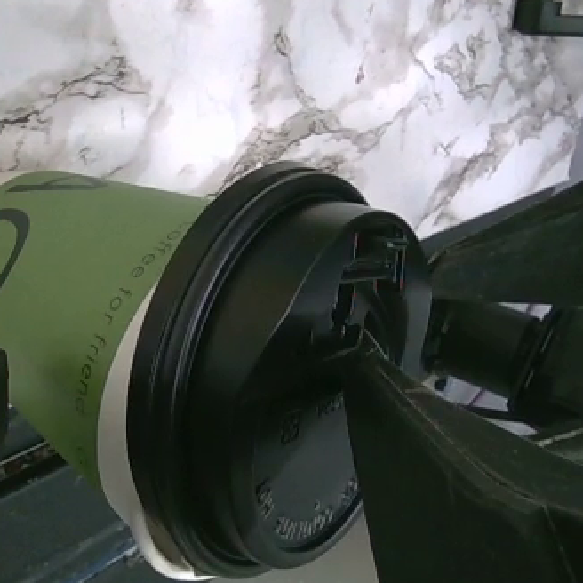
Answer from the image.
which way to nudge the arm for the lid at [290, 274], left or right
Right

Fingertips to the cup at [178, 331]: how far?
Around 27 mm

